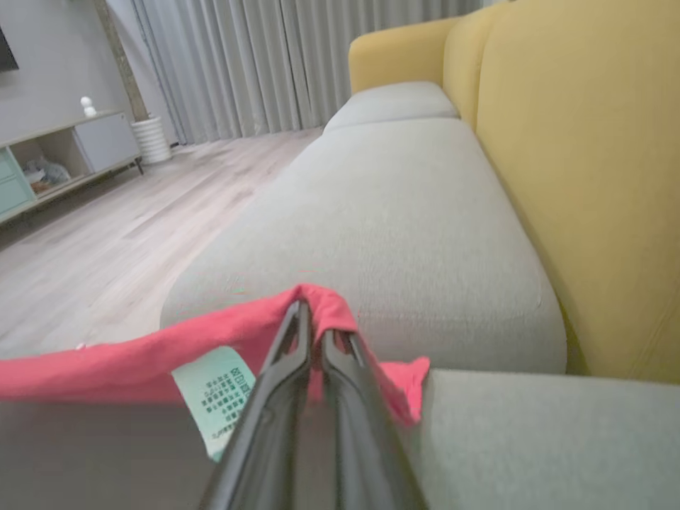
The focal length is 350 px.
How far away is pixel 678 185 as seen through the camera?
12.13 inches

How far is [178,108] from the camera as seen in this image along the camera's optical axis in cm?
351.6

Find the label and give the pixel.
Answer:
(217, 396)

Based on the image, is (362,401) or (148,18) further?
(148,18)

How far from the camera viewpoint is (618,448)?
0.724 feet

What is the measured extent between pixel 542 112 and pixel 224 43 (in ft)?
11.013

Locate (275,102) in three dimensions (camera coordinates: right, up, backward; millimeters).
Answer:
(-611, 1440, -3372)

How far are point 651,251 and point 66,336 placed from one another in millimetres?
1353

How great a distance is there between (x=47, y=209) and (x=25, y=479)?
2.810 meters

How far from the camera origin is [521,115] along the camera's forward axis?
72.4 centimetres

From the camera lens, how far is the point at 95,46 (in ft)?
8.704

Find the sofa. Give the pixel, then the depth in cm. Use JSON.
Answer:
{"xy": [397, 227], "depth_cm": 53.9}

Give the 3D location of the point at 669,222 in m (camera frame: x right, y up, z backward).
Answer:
(0.287, 0.029, -0.319)

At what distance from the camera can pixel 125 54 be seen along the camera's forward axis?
278.9cm

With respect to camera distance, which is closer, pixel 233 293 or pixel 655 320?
pixel 655 320

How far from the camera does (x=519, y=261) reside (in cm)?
46.0

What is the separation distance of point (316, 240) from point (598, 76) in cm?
39.9

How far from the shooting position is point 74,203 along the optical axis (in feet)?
7.603

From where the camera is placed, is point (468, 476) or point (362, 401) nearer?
point (362, 401)
